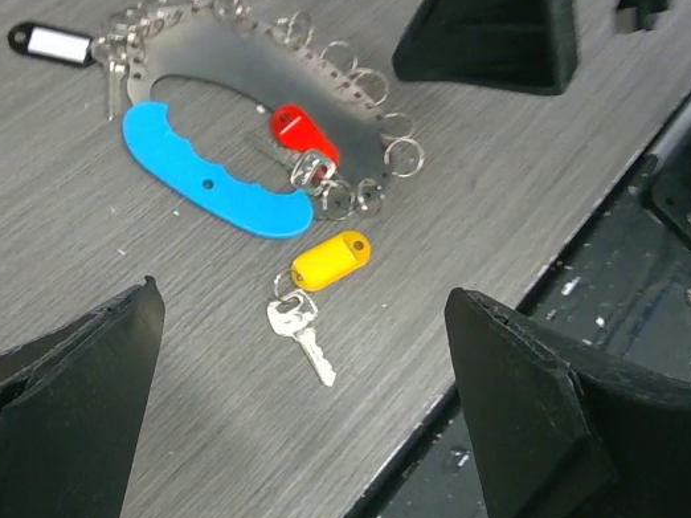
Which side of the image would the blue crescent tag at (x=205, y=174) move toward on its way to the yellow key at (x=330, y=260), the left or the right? Right.
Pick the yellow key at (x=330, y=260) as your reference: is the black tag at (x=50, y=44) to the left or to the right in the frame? Left.
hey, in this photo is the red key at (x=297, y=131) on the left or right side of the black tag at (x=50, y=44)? Right.
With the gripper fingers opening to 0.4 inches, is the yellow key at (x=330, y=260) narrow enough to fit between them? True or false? False.
